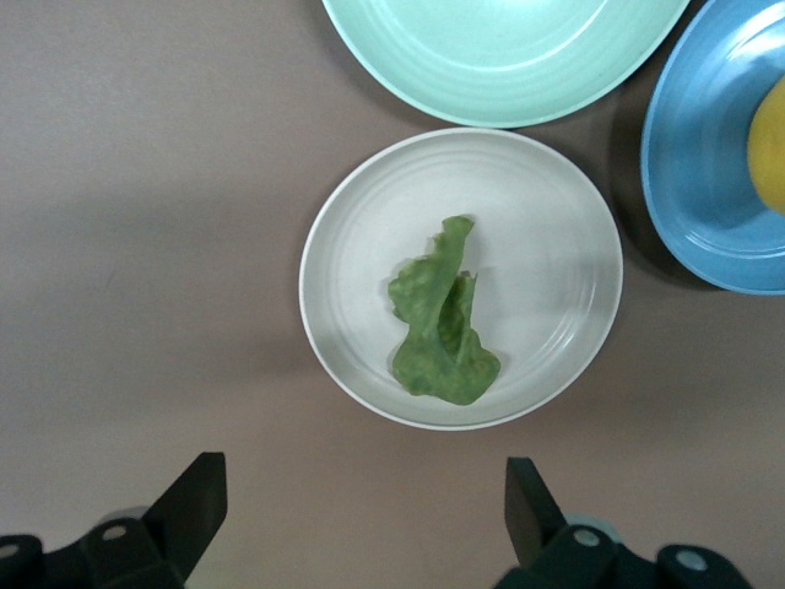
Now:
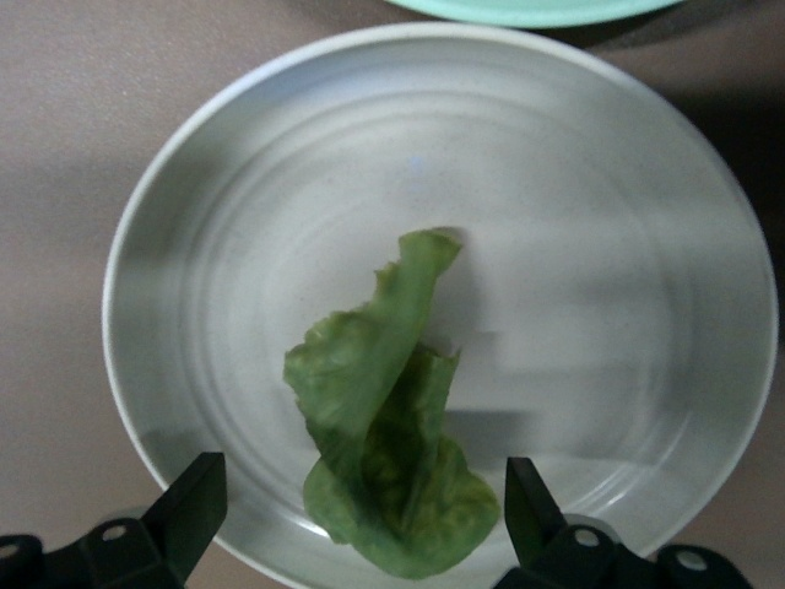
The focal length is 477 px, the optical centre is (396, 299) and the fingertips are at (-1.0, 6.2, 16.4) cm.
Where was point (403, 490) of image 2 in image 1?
[456, 342]
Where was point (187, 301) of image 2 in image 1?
[331, 262]
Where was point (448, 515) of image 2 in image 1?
[475, 364]
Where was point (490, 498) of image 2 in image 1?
[495, 359]
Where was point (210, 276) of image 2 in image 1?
[343, 248]
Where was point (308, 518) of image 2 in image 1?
[394, 382]
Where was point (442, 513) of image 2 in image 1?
[472, 362]
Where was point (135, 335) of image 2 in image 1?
[309, 281]
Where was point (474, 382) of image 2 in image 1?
[482, 293]
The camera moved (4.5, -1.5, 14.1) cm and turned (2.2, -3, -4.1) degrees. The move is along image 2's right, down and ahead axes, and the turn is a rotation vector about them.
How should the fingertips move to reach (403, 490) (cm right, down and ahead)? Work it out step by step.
Match in image 1: (456, 342)
Lens distortion: small
With the camera's turn undone = (456, 342) rotated by (-2.2, 3, 4.1) degrees = (478, 366)
Parallax in y = 366 - 490 = -124 px
Pixels from centre = 366 - 299 = 67 px
Depth = (focal length * move down - pixels from centre * move ahead) / parallax = (477 * (-1.5) - 67 * 14.1) / (-124) = (-715.5 - 944.7) / (-124) = -1660.2 / (-124) = 13.4 cm
Right of the camera = (x - centre x) * depth / focal length = (403 - 396) * 13.4 / 477 = 0.2 cm
Down from the camera = (y - centre y) * depth / focal length = (490 - 299) * 13.4 / 477 = 5.4 cm
Offset = (right, down, depth) - fingertips = (0.2, 5.4, 13.4) - (-1.0, 6.2, 16.4) = (1.2, -0.8, -3.0) cm
Between the fingers? maybe
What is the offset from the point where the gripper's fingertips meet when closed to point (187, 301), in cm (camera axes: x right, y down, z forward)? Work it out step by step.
Match in image 1: (331, 262)
Lens distortion: small
With the camera's turn undone = (331, 262) rotated by (-2.2, 3, 4.1) degrees = (359, 277)
Parallax in x = 359 - 187 = 172 px
Pixels from centre = 359 - 396 = -37 px
Depth = (focal length * move right - pixels from centre * move ahead) / parallax = (477 * 4.5 - (-37) * 14.1) / 172 = (2146.5 - (-521.7)) / 172 = 2668.2 / 172 = 15.5 cm
Right of the camera = (x - centre x) * depth / focal length = (187 - 396) * 15.5 / 477 = -6.8 cm
Down from the camera = (y - centre y) * depth / focal length = (301 - 299) * 15.5 / 477 = 0.1 cm
Offset = (right, down, depth) - fingertips = (-6.8, 0.1, 15.5) - (-1.0, 6.2, 16.4) = (-5.8, -6.1, -0.9) cm
Between the fingers? no
